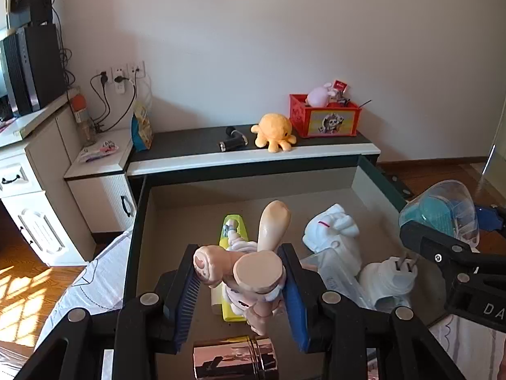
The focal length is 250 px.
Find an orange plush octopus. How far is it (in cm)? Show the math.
Position in the image: (275, 132)
Edge pixels: (267, 113), (278, 151)
Size in the image = √((278 − 267)² + (151 − 113)²) = 40 px
True size ≈ 17.3 cm
Depth = focal length × true size ÷ size in the image = 250 × 17.3 ÷ 40 = 108.1 cm
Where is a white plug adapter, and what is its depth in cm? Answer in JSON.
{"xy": [391, 279], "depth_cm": 15.9}
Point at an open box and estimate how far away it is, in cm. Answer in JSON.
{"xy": [360, 183], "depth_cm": 31.2}
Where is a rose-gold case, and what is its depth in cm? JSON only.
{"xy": [235, 364], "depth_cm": 12.7}
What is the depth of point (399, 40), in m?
1.097
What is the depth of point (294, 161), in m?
0.298
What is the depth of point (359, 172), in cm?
31.2
